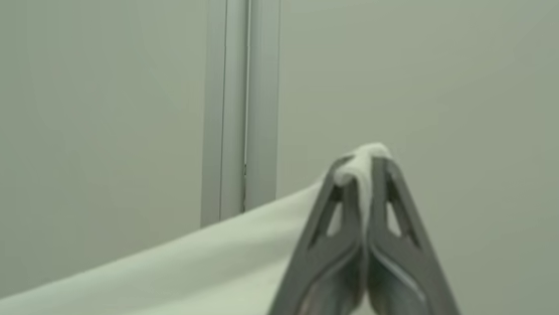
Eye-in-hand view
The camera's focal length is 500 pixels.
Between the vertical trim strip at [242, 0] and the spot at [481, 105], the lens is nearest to the spot at [481, 105].
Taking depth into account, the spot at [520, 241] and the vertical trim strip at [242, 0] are 36.6 cm apart.
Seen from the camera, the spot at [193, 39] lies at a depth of 53.6 cm.
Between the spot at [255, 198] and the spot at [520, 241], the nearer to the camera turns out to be the spot at [520, 241].
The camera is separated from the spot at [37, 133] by 57.1 cm.
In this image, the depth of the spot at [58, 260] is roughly 54.5 cm.
